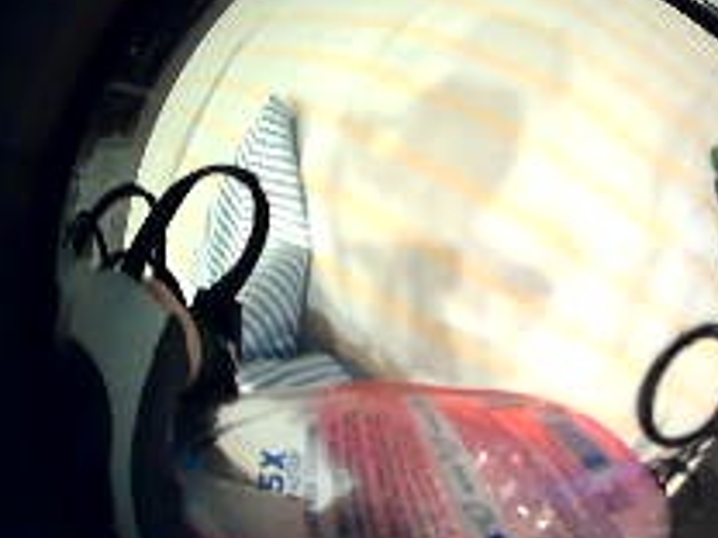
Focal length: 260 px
the spot at pixel x=533, y=208 depth value	0.175 m
the spot at pixel x=550, y=81-the spot at pixel x=353, y=63 closer to camera	the spot at pixel x=550, y=81
the spot at pixel x=564, y=77 camera range	0.152 m
the spot at pixel x=705, y=325/the spot at pixel x=650, y=436 farther from lens	the spot at pixel x=650, y=436
estimated 3D distance, the spot at pixel x=550, y=81 to the spot at pixel x=533, y=208	0.128 m
the spot at pixel x=367, y=353 observed depth	0.254 m
